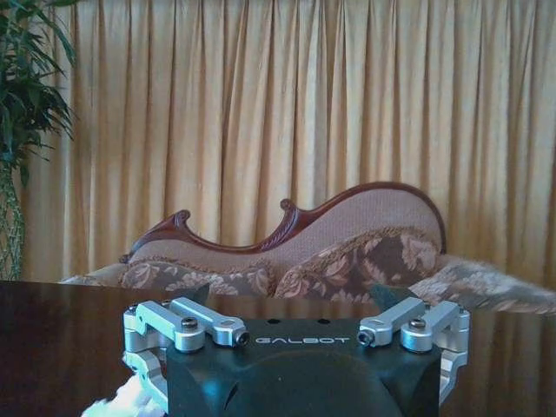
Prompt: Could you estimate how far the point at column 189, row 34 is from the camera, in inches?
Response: About 92.2 in

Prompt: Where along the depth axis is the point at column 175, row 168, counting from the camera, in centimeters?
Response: About 239.6 cm

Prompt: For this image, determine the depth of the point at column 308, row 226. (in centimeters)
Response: About 179.2 cm

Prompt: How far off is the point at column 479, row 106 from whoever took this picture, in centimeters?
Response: About 223.0 cm

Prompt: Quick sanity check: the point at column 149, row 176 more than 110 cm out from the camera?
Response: Yes

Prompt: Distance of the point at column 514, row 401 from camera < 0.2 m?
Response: No

